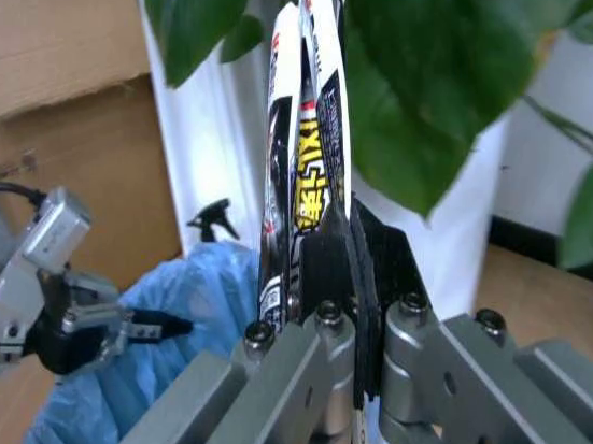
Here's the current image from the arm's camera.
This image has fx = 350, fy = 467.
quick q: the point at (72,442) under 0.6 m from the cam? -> yes
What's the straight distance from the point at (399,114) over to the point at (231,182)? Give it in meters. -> roughly 0.508 m
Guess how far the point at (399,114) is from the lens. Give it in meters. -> roughly 0.325 m
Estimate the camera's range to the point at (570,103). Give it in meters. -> roughly 0.699 m
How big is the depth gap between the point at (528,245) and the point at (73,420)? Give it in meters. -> roughly 0.555 m
